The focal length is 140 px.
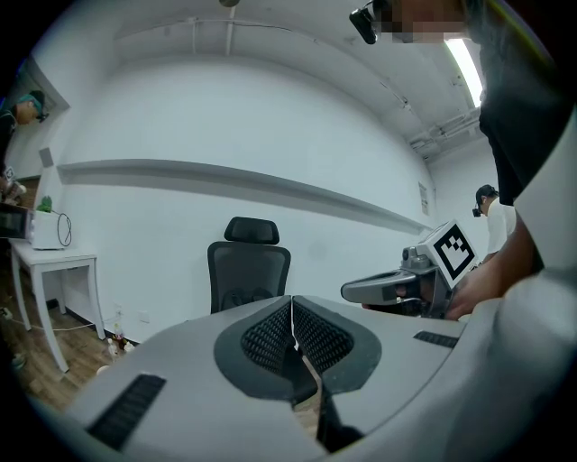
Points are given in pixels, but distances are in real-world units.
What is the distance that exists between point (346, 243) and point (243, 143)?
1144mm

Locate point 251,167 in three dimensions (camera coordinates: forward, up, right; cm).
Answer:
(79.0, 39.7, -23.6)

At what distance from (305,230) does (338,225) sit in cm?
34.2

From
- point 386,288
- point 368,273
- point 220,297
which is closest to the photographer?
point 386,288

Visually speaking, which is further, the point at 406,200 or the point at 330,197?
the point at 406,200

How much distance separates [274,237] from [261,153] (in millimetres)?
564

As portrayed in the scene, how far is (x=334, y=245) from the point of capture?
3.717 ft

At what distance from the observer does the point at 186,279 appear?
72.5 centimetres

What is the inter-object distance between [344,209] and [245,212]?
2.883 ft

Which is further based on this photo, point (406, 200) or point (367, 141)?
point (406, 200)

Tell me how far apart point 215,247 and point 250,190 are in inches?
17.98

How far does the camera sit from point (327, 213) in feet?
3.746

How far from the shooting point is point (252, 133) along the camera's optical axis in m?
0.803

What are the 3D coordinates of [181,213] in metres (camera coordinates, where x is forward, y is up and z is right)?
(0.752, 0.114, -0.709)

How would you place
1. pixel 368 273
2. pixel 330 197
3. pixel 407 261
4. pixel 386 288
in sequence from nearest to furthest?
pixel 386 288, pixel 407 261, pixel 330 197, pixel 368 273

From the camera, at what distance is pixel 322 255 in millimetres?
1084

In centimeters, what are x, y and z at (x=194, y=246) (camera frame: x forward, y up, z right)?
(76.6, -10.4, -61.3)

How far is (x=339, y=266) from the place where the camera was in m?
1.137

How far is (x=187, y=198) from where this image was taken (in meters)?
0.774

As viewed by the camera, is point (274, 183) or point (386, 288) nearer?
point (386, 288)

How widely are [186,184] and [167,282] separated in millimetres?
670

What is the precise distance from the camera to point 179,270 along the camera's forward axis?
71.6 centimetres

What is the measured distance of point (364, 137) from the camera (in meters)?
1.216
